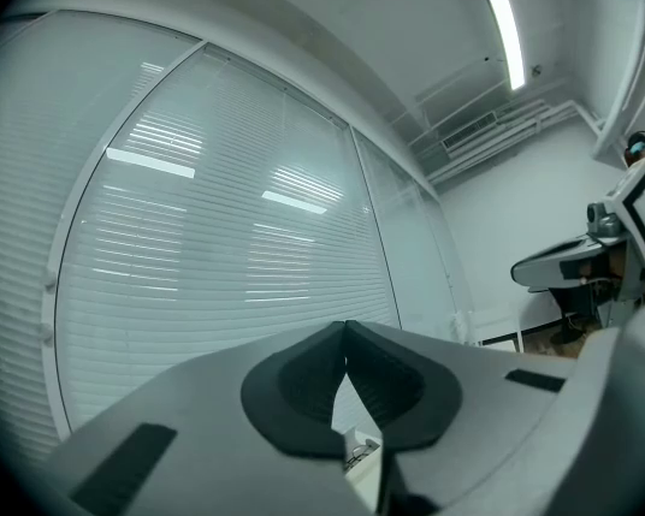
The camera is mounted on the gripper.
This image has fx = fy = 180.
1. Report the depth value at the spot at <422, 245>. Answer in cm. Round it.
Around 135 cm
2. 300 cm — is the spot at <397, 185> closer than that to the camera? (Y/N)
Y
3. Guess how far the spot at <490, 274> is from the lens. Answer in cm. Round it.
Around 202 cm
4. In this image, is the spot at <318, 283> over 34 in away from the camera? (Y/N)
N
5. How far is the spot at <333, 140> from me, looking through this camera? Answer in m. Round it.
Around 0.95 m
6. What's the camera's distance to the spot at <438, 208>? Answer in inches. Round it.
Around 95 in
